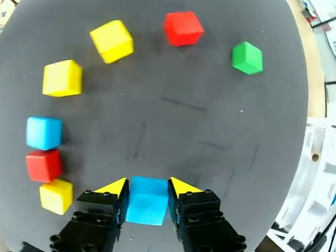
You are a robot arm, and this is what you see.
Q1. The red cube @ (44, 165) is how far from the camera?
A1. 0.103 m

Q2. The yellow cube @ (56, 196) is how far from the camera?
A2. 0.106 m

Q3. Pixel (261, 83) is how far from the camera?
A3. 0.179 m

